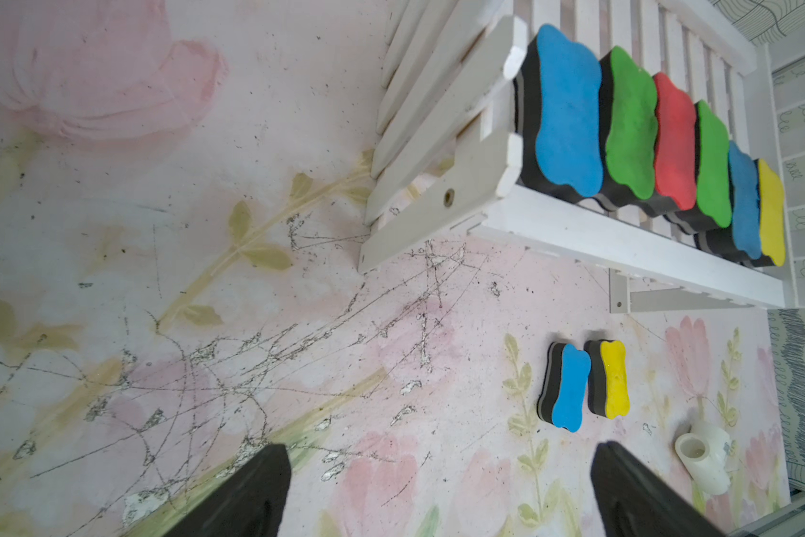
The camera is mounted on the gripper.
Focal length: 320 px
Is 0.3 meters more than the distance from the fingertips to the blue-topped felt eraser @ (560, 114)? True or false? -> True
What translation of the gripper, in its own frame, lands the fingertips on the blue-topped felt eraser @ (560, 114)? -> Right: 0.050 meters / up: 0.085 meters / forward: 0.089 meters
